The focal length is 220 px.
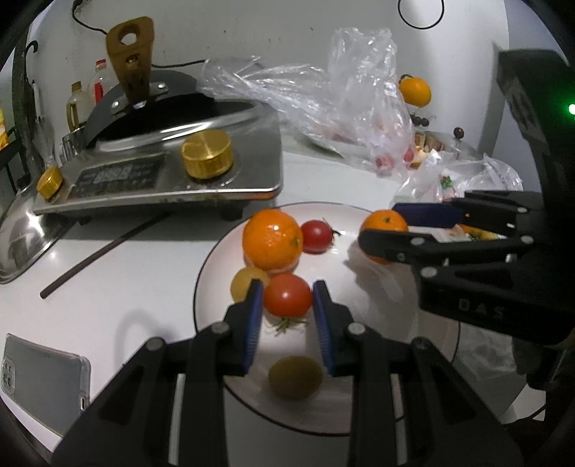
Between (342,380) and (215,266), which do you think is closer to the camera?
(342,380)

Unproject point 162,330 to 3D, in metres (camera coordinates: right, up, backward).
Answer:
(-0.087, -0.070, -0.126)

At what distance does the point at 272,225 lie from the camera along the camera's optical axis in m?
0.14

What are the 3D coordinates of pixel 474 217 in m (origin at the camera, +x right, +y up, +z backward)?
(0.133, 0.010, -0.112)

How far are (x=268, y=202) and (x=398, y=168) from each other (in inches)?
9.17

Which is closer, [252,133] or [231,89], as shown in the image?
[252,133]

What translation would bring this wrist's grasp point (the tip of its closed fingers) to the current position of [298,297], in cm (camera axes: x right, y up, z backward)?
(0.7, 0.1, 1.9)

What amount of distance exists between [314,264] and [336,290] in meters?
0.03

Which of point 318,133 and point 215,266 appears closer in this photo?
point 215,266

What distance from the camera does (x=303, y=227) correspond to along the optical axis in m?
0.17

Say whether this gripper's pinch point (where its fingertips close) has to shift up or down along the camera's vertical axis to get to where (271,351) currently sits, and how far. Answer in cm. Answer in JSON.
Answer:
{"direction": "down", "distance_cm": 3.6}

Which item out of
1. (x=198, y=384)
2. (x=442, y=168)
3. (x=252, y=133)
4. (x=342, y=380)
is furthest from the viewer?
(x=442, y=168)

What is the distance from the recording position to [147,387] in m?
0.04

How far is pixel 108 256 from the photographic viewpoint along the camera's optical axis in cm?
17.2

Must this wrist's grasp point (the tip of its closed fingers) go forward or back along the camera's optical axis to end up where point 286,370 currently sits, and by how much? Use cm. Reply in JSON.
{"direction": "back", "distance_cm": 4.0}

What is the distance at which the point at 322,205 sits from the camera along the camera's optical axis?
0.634ft

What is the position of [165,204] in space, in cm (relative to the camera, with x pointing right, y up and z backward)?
(-10.4, 2.4, -16.9)

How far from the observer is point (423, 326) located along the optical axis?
0.395ft

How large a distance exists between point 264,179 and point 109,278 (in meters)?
0.17

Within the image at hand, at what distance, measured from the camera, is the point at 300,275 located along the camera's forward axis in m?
0.16

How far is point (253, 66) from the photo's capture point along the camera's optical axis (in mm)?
351

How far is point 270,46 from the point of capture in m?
0.42

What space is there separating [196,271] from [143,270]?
5.3 centimetres

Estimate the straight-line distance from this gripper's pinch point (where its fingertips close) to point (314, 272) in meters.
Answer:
0.04

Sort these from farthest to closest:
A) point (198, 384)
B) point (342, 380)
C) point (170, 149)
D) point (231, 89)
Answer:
point (231, 89), point (170, 149), point (342, 380), point (198, 384)

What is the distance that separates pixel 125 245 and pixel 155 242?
0.127 feet

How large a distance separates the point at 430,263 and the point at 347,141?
0.30m
